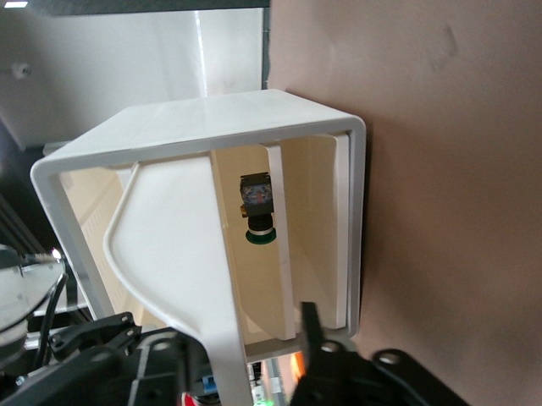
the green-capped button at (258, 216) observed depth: 38 cm
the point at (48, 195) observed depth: 27 cm
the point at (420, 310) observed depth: 27 cm
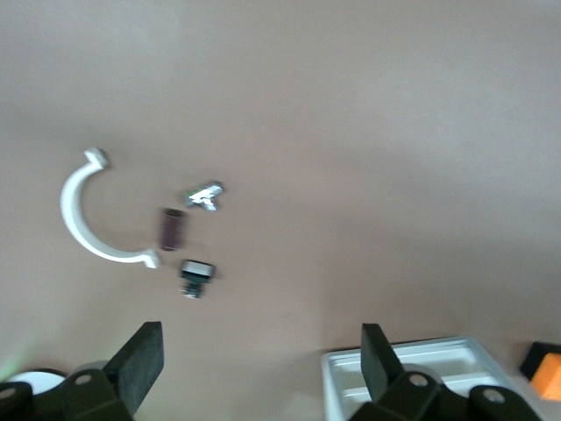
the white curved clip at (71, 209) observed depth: 51 cm
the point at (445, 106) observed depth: 50 cm
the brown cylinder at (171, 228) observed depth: 52 cm
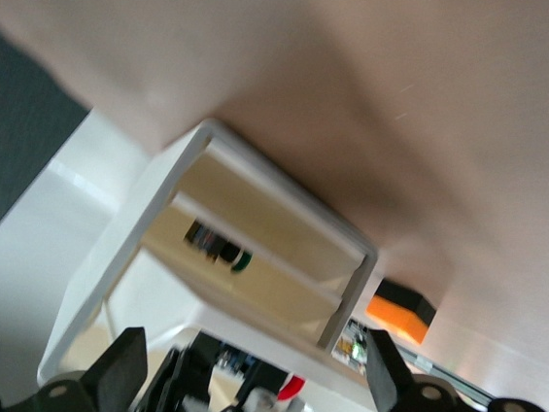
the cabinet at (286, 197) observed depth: 44 cm
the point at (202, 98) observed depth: 38 cm
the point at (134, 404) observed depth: 38 cm
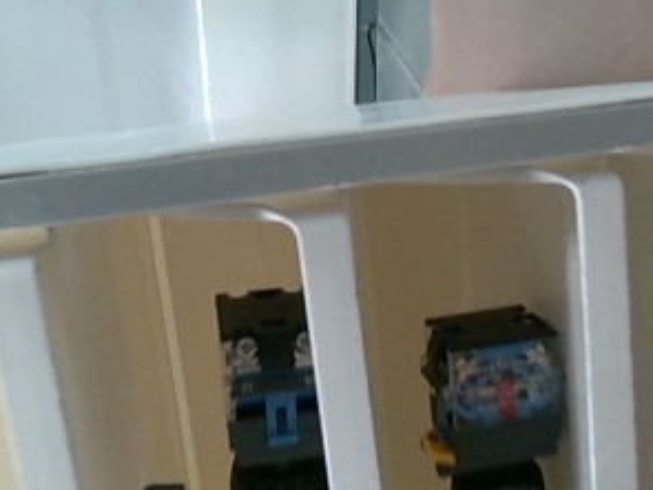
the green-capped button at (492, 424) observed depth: 25 cm
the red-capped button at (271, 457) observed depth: 23 cm
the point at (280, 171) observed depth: 18 cm
